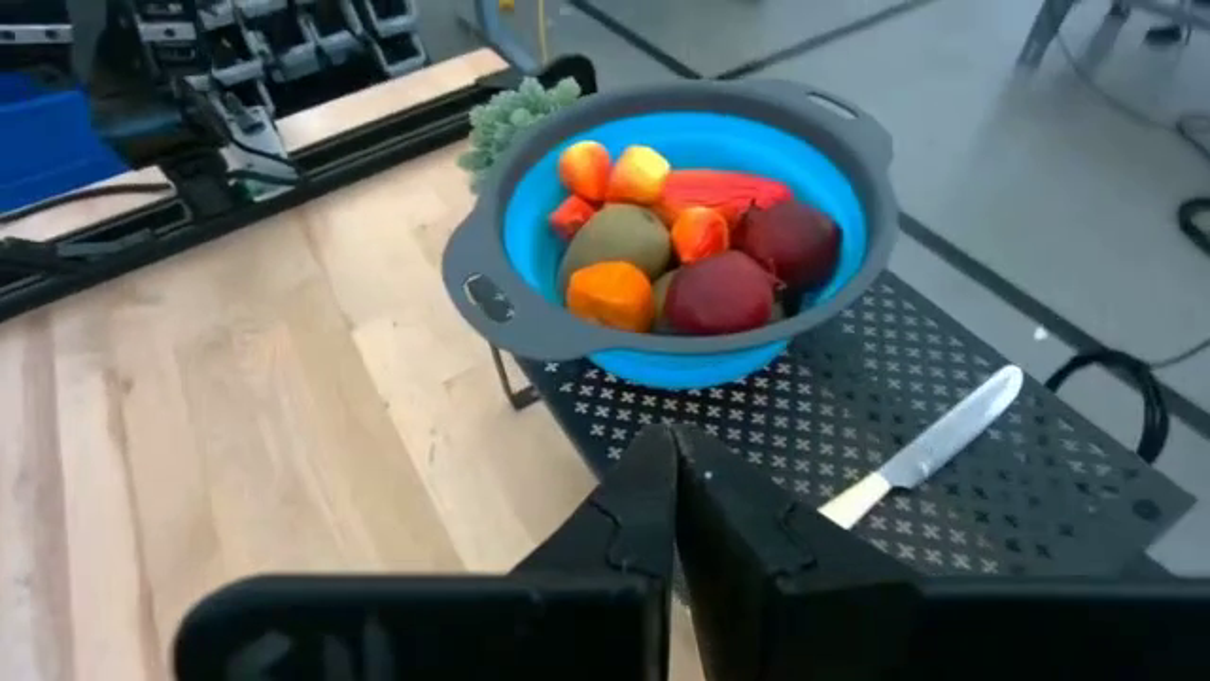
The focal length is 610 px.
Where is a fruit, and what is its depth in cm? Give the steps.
Position in the image: (681, 239)
Opposite edges: (672, 241), (725, 221)
Size in pixels = sqrt((725 - 672)**2 + (241 - 221)**2) = 57 px
True size ~ 2.9 cm
Distance from the camera = focal length * true size / size in pixels = 610 * 2.9 / 57 = 31.0 cm
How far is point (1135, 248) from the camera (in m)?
1.732
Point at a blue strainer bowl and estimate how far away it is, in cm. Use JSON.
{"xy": [530, 226], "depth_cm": 33.1}
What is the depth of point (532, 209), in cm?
33.4
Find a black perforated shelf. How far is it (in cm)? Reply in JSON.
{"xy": [795, 426], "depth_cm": 30.9}
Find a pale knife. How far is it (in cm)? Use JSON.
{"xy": [929, 454], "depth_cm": 29.1}
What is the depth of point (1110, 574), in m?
0.260
